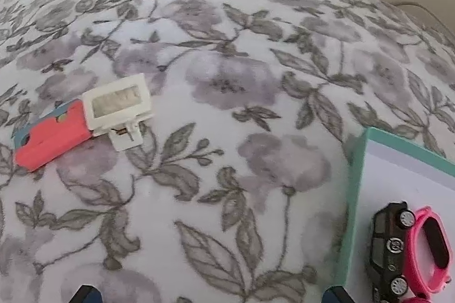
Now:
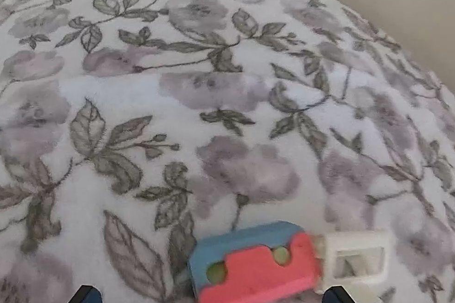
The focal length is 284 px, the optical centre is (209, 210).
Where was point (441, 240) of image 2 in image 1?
[252, 72]
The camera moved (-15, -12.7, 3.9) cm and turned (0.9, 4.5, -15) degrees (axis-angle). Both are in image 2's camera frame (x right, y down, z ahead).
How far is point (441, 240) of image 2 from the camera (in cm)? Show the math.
Match in image 1: (252, 72)
Lens distortion: too large to triangulate
Depth ~ 18.1 cm
